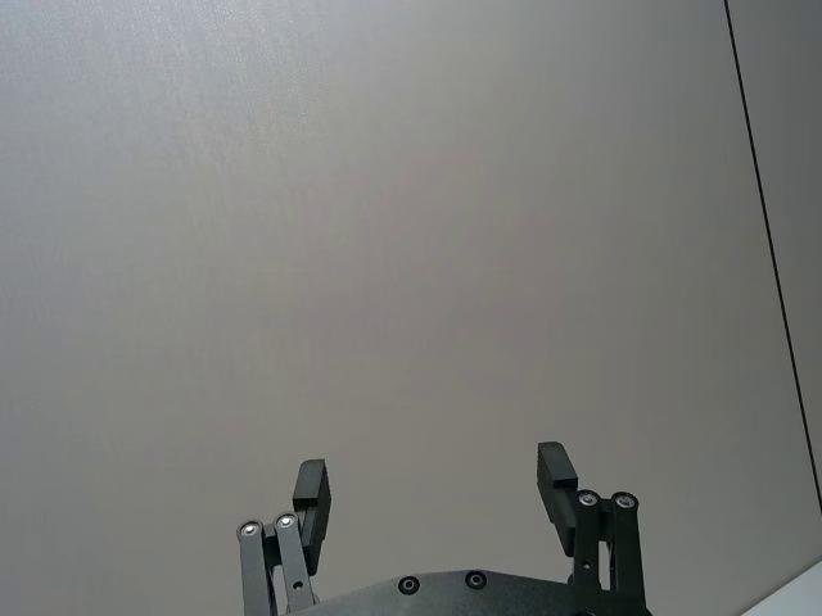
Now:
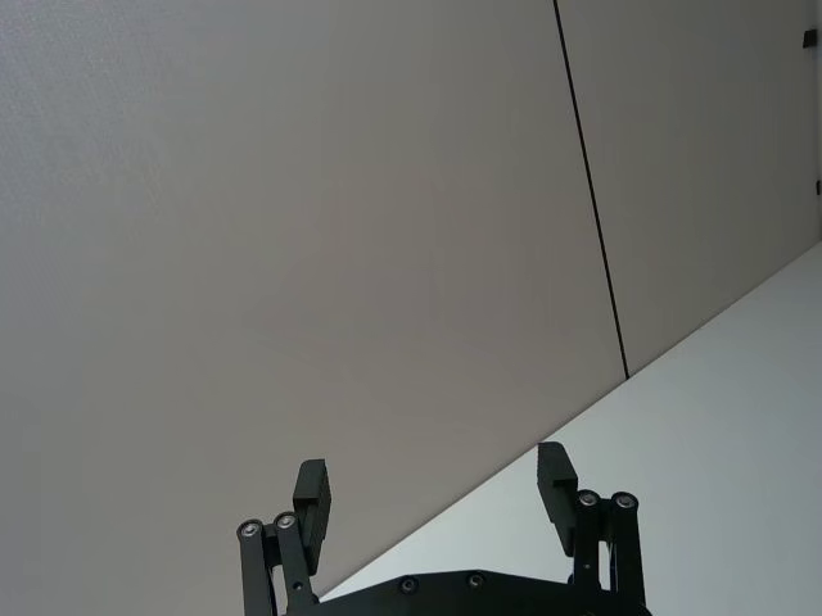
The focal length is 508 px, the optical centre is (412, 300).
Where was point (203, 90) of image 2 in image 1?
[533, 304]
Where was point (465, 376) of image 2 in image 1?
[686, 535]
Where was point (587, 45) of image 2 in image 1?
[792, 258]
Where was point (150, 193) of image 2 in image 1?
[495, 376]
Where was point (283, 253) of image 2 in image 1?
[569, 423]
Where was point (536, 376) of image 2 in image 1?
[743, 541]
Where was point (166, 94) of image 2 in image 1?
[512, 308]
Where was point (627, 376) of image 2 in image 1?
out of view
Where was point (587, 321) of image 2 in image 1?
[789, 494]
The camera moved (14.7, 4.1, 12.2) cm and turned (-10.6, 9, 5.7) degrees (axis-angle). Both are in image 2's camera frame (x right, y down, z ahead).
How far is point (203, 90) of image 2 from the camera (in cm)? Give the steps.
Match in image 1: (533, 304)
Lens distortion: small
With the camera's turn undone = (533, 304) rotated by (10.6, -9, -5.7) degrees = (447, 202)
Parallax in x = 447 - 203 = 244 px
Pixels from centre = 447 - 412 = 35 px
Depth = (focal length * move right - pixels from centre * move ahead) / parallax = (508 * 14.7 - 35 * 12.2) / 244 = (7467.6 - 427) / 244 = 7040.6 / 244 = 28.9 cm
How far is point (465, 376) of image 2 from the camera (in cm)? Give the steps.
Match in image 1: (686, 535)
Lens distortion: small
With the camera's turn undone = (686, 535) rotated by (10.6, -9, -5.7) degrees = (593, 397)
Parallax in x = 593 - 465 = 128 px
Pixels from centre = 593 - 412 = 181 px
Depth = (focal length * move right - pixels from centre * move ahead) / parallax = (508 * 14.7 - 181 * 12.2) / 128 = (7467.6 - 2208.2) / 128 = 5259.4 / 128 = 41.1 cm
